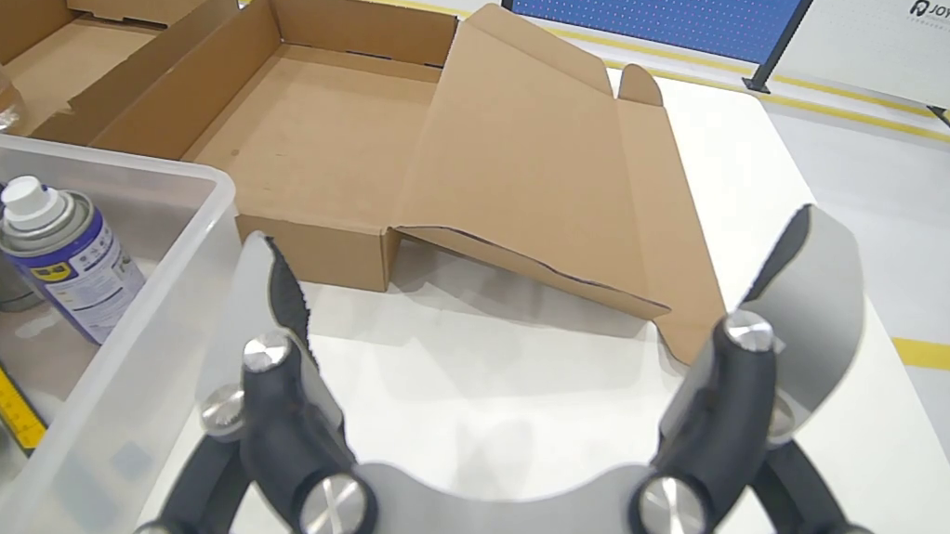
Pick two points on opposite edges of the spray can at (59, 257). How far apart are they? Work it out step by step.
Physical span ≈ 4.5 cm
Edges: (35, 282), (102, 216)
Span in the image = √((102 - 35)² + (282 - 216)²) = 94 px
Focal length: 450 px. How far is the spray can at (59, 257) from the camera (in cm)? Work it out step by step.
Distance from the camera = focal length · physical span / span in the image = 450 · 4.5 / 94 = 21.5 cm
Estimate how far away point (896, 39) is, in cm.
222.9
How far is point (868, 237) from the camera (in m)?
1.706
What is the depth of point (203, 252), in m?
0.218
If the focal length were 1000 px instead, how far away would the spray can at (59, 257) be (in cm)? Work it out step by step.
Distance from the camera = focal length · physical span / span in the image = 1000 · 4.5 / 94 = 47.9 cm
